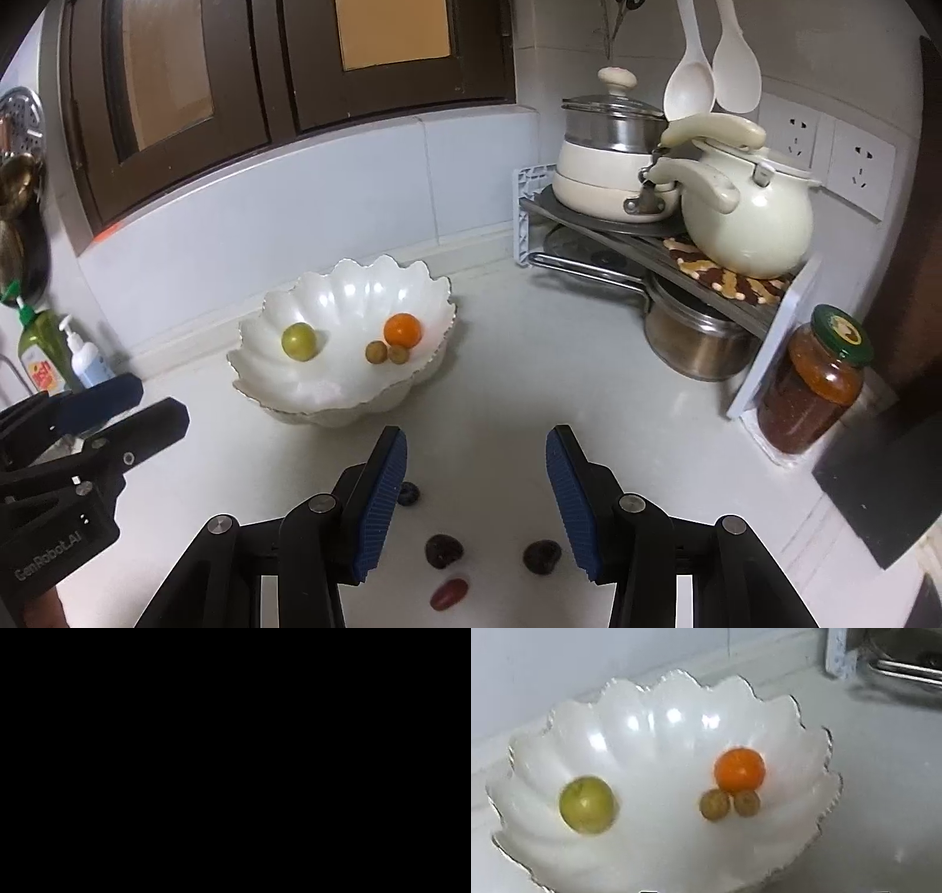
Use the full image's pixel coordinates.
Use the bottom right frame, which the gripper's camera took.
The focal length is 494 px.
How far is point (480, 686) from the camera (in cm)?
39.4
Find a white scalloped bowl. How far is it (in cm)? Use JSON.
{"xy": [578, 860], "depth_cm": 38.0}
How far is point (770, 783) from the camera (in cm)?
44.1
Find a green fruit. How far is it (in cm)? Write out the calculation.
Pixel: (587, 803)
Endpoints: (572, 781), (604, 830)
Size in the image = sqrt((604 - 572)^2 + (830 - 781)^2) = 59 px
Real size: about 4.9 cm
Distance = focal length * real size / size in the image = 494 * 4.9 / 59 = 41.0 cm
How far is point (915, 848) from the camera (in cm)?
40.9
